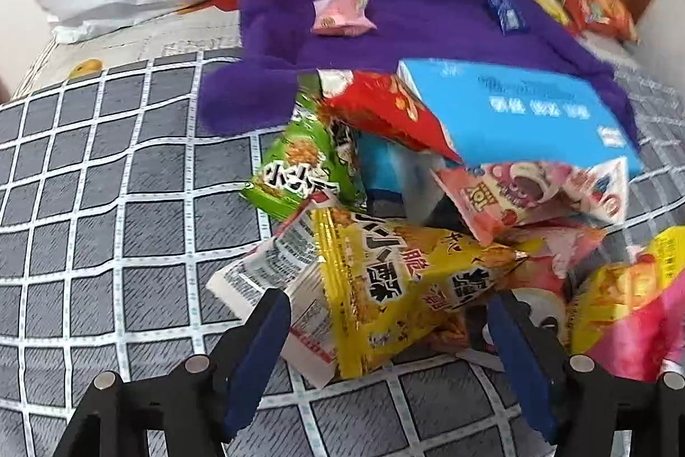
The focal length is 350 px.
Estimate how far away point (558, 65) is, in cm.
32.5
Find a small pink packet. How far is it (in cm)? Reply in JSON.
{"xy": [339, 13], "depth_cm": 26.3}
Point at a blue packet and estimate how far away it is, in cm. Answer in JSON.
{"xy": [496, 112], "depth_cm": 16.9}
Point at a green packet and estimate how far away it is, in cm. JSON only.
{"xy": [315, 156], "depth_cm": 16.0}
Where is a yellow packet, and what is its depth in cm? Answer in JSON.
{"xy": [393, 277], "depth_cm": 12.4}
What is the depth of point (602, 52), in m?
0.42
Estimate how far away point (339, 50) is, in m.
0.26
